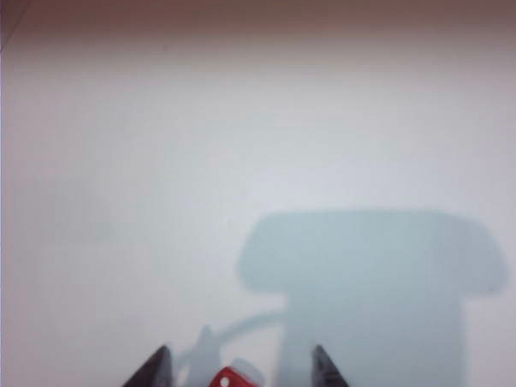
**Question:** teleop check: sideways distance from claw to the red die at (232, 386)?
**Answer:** 0.4 centimetres left.

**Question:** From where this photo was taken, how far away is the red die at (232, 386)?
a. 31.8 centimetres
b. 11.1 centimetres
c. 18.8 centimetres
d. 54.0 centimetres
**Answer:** b

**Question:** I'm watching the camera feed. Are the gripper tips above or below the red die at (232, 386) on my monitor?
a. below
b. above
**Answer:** b

